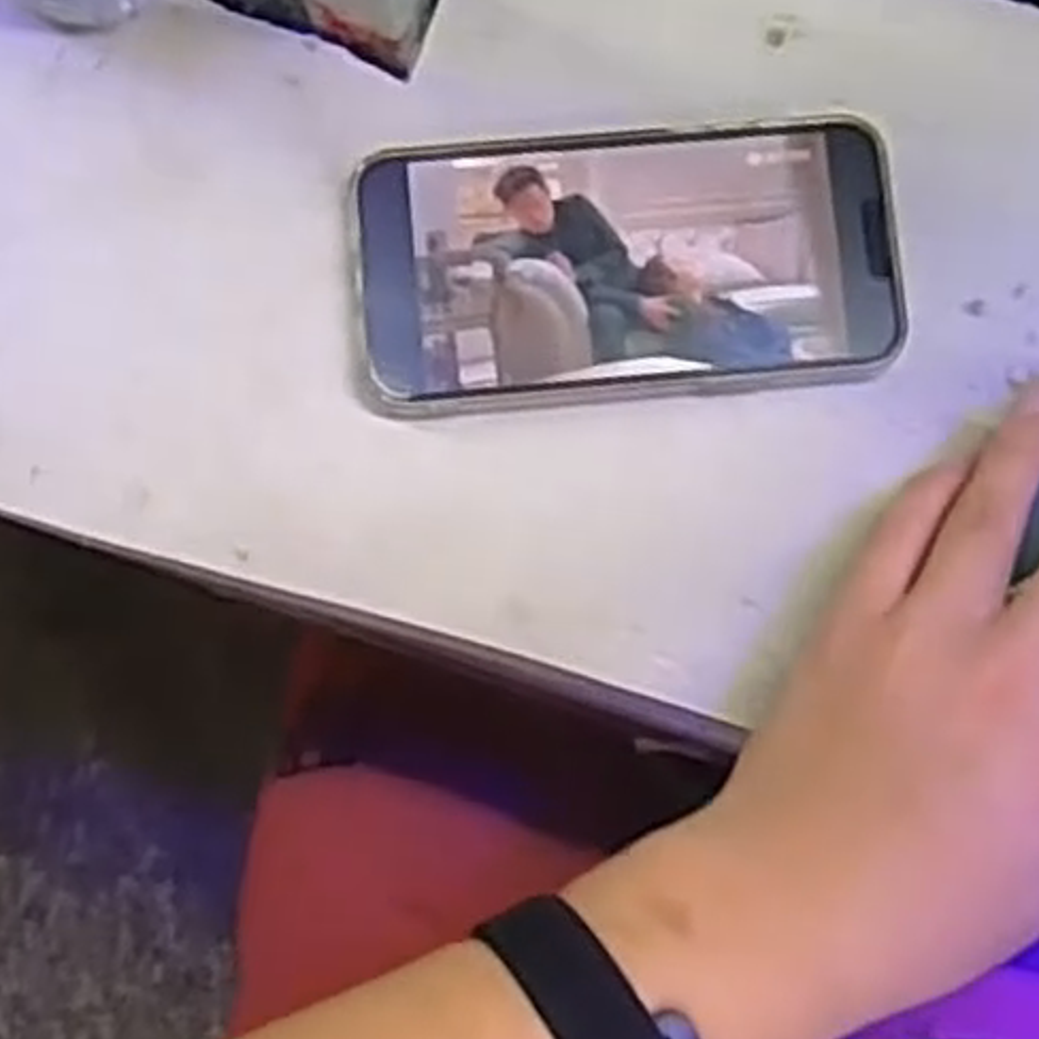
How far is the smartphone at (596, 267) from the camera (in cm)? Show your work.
Edges: (353, 288), (897, 243)
True size across the view: about 16.6 cm
Apparent size = sqrt((897 - 353)^2 + (288 - 243)^2) = 546 px
Focal length: about 1470 px
Distance = focal length * true size / apparent size = 1470 * 16.6 / 546 = 44.7 cm
